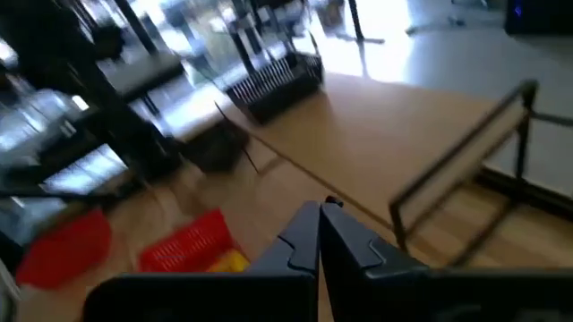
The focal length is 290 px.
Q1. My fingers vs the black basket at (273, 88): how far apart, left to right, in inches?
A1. Left: 1.6 inches

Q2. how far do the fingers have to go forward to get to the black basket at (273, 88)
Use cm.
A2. Approximately 39.6 centimetres

